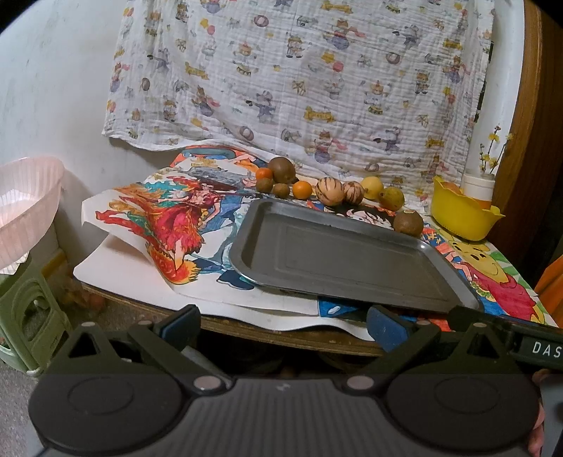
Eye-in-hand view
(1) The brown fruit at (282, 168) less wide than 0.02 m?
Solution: no
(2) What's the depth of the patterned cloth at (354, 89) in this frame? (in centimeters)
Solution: 50.5 cm
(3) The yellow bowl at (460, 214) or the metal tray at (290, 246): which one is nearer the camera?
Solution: the metal tray
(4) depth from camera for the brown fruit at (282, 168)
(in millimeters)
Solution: 497 mm
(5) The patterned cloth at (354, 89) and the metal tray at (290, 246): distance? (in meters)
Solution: 0.437 m
